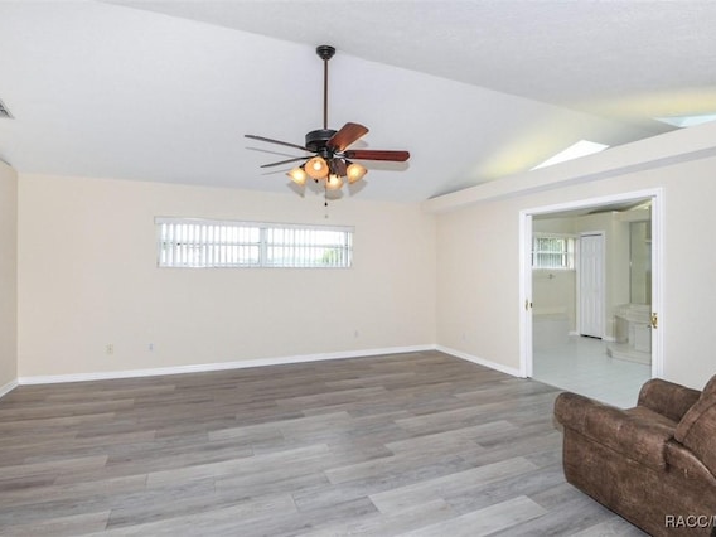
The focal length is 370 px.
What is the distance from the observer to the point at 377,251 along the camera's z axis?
6409mm

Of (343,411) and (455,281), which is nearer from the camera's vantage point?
(343,411)

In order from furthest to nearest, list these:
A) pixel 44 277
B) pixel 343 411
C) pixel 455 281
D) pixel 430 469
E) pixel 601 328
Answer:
pixel 601 328
pixel 455 281
pixel 44 277
pixel 343 411
pixel 430 469

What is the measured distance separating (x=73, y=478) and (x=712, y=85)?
5703 mm

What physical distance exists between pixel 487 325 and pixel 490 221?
5.21 feet

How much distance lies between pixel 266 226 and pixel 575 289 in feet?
22.9

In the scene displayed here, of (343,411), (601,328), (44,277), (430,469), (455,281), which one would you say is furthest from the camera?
(601,328)

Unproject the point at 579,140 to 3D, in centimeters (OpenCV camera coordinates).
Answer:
(300, -174, 501)

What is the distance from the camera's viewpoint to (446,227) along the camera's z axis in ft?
21.5

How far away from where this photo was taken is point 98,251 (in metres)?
4.83

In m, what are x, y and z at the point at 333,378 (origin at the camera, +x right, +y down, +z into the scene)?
(-0.33, 1.47, 4.92)

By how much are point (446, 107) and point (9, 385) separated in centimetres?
607

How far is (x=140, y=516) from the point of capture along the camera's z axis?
7.10ft

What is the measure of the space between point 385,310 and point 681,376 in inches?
155

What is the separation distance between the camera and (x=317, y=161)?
2.72 m

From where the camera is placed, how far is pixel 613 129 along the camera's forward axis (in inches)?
187

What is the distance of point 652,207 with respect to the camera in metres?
3.67

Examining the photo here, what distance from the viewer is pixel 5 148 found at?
405 cm

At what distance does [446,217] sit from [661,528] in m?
5.20

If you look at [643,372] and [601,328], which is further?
[601,328]

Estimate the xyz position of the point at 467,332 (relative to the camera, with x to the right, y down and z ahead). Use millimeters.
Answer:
(1785, 1041, 6041)

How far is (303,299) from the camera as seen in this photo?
5.88 m
